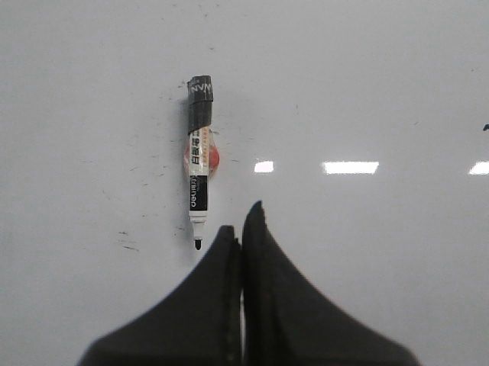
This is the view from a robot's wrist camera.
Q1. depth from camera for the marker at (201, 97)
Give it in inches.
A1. 11.7 inches

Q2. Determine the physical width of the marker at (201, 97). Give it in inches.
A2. 0.6 inches

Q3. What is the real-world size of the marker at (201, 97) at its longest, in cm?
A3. 13.7 centimetres

